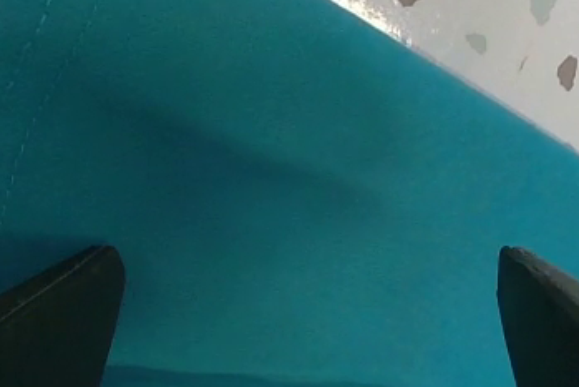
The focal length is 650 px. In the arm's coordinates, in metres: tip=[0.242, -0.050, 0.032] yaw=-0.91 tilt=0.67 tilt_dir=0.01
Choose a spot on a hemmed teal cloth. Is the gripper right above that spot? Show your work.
Hemmed teal cloth: pixel (307, 196)
Going straight down, the gripper lands at: (272, 221)
Offset right in the image ≈ 0.009 m
Offset up in the image ≈ 0.005 m
Image right, in the arm's axes = (cos(yaw), sin(yaw)) = (cos(-0.91), sin(-0.91)) = (0.614, -0.790)
Image up, in the arm's axes = (-sin(yaw), cos(yaw)) = (0.790, 0.614)
Move = offset right × image right + offset up × image up = 0.009 × (0.614, -0.790) + 0.005 × (0.790, 0.614) = (0.009, -0.004) m
Target = tip + move = (0.242, -0.050) + (0.009, -0.004) = (0.251, -0.054) m
Length of the move = √(0.009² + (-0.004)²) = 0.010 m
Lined up (within 0.02 m)? 0.010 < 0.02, so yes
